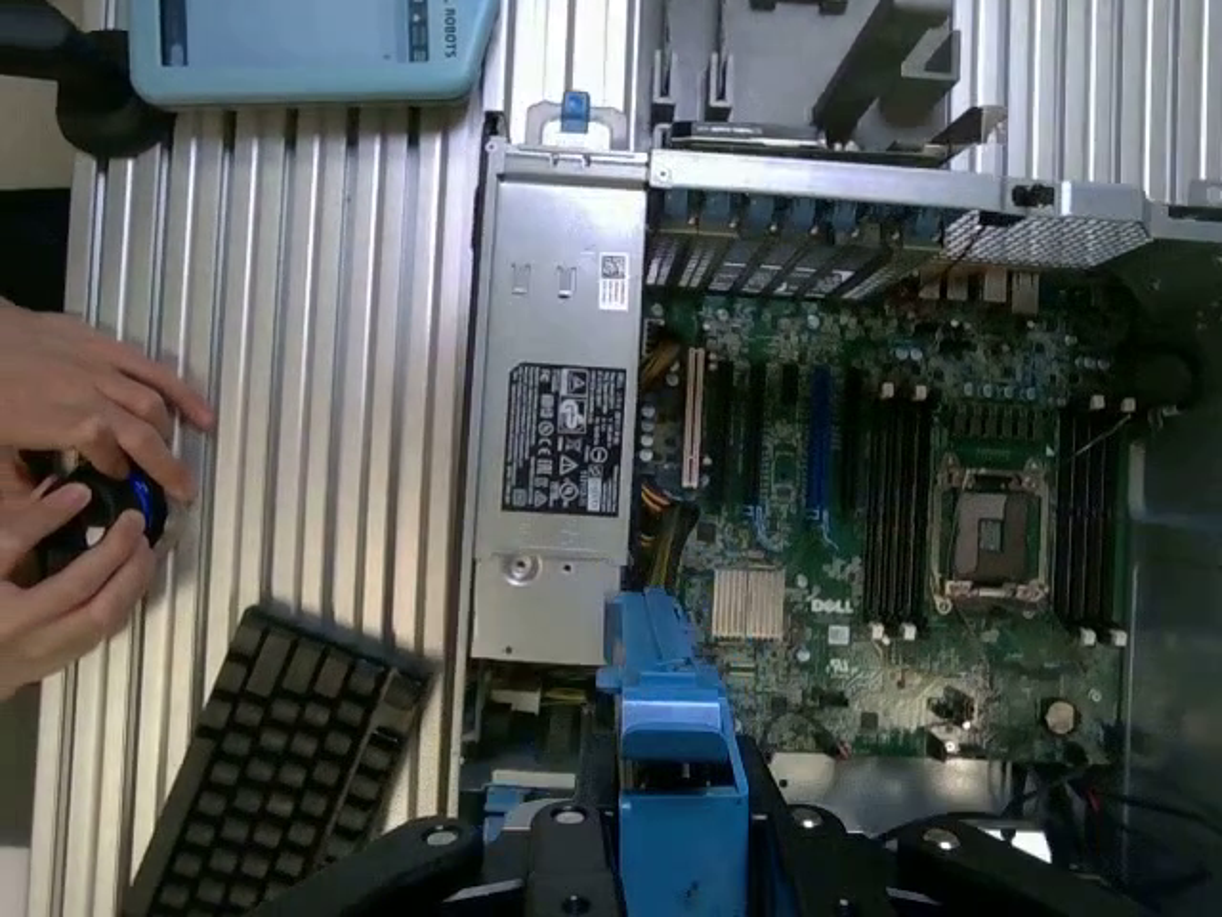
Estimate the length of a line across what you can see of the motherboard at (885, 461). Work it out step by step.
Physical span: about 29.0 cm
Edge pixels: (876, 752), (891, 300)
Span in pixels = sqrt((891 - 876)^2 + (752 - 300)^2) = 452 px
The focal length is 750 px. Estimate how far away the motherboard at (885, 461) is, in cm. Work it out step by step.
Distance from the camera = focal length * physical span / span in pixels = 750 * 29.0 / 452 = 48.1 cm
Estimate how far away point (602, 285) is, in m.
0.329
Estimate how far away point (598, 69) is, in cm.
49.9
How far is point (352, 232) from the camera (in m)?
0.492
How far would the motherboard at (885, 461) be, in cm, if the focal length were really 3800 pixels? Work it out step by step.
Distance from the camera = focal length * physical span / span in pixels = 3800 * 29.0 / 452 = 243.8 cm
